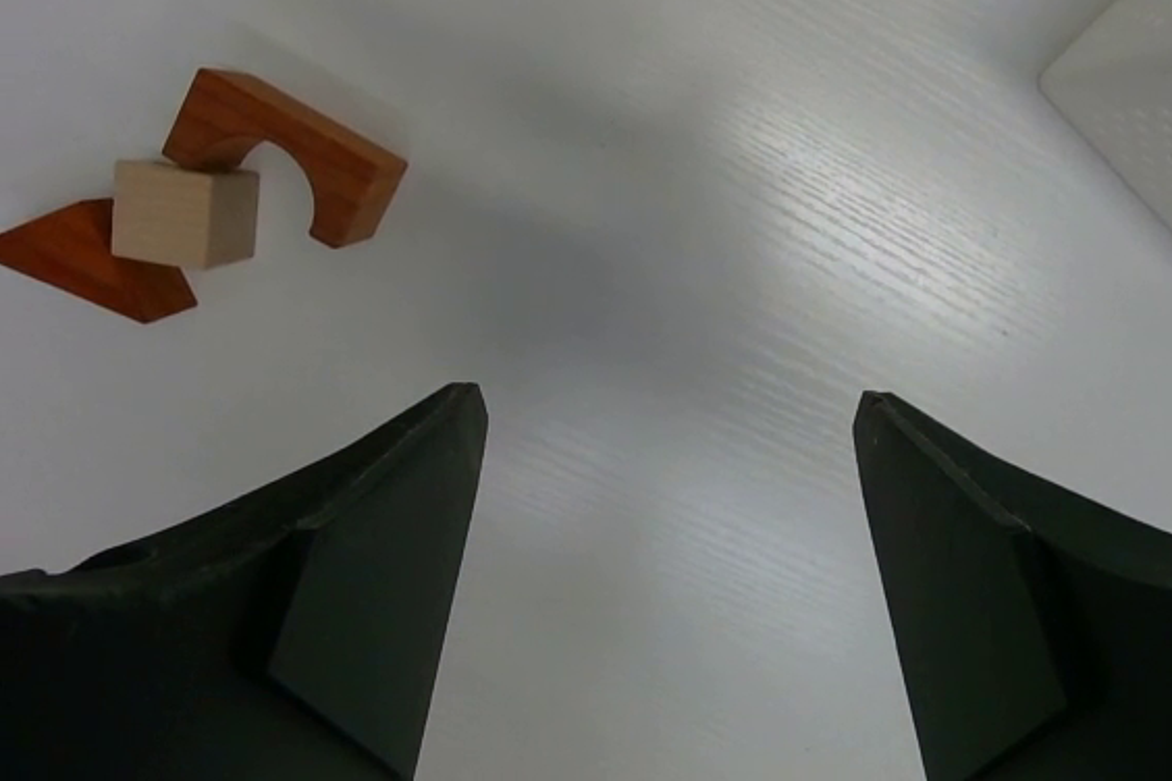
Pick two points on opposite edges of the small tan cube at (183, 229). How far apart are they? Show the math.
True size: about 2.9 cm
Edge pixels: (181, 267), (188, 171)
Size in pixels = sqrt((188 - 181)^2 + (267 - 171)^2) = 96 px
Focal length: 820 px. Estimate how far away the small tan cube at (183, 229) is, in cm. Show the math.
Depth = focal length * true size / size in pixels = 820 * 2.9 / 96 = 24.8 cm
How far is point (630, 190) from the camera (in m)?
0.27
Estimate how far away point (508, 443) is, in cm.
28.6
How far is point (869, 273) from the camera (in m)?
0.28
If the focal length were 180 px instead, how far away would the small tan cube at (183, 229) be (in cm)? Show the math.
Depth = focal length * true size / size in pixels = 180 * 2.9 / 96 = 5.4 cm
